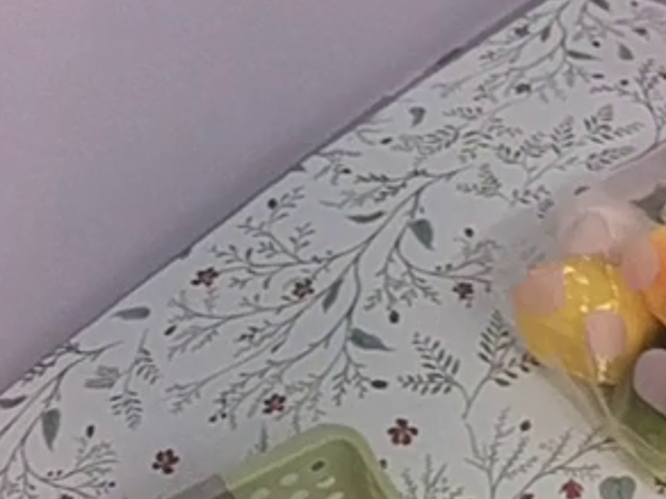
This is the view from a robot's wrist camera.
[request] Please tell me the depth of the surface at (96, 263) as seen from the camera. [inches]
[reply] About 21.2in
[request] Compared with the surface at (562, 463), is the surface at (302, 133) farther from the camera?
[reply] Yes
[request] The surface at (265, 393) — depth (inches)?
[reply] About 18.3in
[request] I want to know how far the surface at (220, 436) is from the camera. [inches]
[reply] About 17.7in
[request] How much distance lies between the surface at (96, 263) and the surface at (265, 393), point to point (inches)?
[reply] About 6.6in
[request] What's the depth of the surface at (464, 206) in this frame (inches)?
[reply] About 21.2in
